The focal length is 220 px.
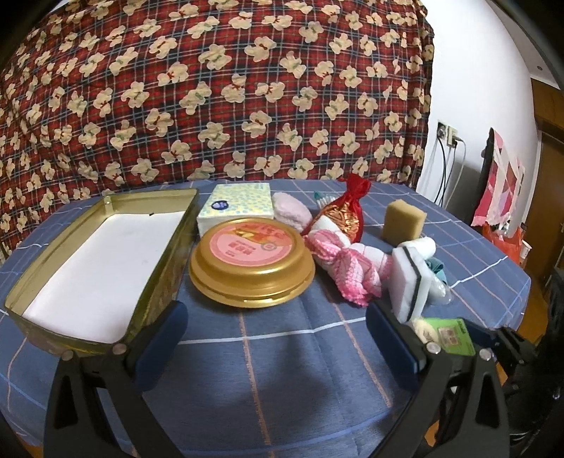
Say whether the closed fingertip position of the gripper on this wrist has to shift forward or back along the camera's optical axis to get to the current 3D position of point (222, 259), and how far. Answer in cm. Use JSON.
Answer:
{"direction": "forward", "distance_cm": 3.8}

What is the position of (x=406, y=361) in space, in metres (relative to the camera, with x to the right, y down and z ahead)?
(0.050, 0.046, 0.062)

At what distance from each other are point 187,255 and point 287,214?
13.6cm

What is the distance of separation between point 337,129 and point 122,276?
0.61m

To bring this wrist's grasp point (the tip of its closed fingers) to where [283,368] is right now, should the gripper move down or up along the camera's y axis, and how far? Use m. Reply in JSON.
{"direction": "down", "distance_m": 0.059}

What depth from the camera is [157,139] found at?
1.385 ft

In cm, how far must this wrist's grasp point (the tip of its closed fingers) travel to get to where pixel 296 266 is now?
5.1

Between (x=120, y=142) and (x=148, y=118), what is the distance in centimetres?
9.7

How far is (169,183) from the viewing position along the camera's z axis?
1.645 ft

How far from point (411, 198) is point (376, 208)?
21.2cm

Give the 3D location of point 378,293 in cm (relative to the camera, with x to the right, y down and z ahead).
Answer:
(9.8, 5.0, 18.5)

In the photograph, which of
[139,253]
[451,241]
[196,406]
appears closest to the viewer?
[196,406]

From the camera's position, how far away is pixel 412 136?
1.866ft

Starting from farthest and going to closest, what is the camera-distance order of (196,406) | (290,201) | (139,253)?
(290,201) → (139,253) → (196,406)

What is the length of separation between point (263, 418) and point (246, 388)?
0.03 m

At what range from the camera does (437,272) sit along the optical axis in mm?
199

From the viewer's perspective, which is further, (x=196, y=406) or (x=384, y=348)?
(x=196, y=406)

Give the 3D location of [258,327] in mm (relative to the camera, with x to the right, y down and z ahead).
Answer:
(-14, 73, 171)

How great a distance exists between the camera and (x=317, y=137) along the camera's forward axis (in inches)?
21.48

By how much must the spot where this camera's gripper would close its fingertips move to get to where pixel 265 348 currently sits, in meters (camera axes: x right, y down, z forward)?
(-0.008, 0.050, 0.023)

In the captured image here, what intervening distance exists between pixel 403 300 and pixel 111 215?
1.486 feet

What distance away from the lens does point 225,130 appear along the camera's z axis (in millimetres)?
466

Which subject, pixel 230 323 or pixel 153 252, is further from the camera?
pixel 153 252

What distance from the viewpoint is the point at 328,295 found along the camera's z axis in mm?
207

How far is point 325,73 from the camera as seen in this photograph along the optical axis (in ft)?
1.42

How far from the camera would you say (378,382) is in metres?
0.12

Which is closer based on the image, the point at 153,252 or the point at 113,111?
the point at 153,252
